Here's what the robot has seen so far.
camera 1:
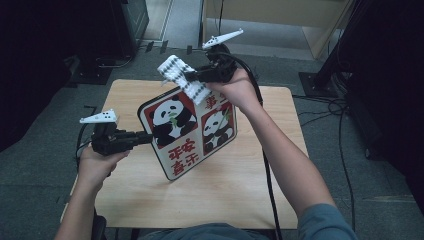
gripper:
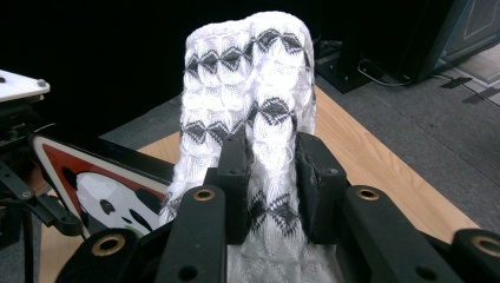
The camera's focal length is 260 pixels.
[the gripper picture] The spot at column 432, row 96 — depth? roughly 1.35m
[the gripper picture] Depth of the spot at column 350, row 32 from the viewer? roughly 1.36m
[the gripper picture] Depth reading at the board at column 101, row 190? roughly 0.16m
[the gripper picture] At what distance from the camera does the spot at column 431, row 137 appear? roughly 1.20m
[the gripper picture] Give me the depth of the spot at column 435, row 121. roughly 1.25m
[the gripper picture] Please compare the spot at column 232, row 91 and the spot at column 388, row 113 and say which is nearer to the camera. the spot at column 232, row 91
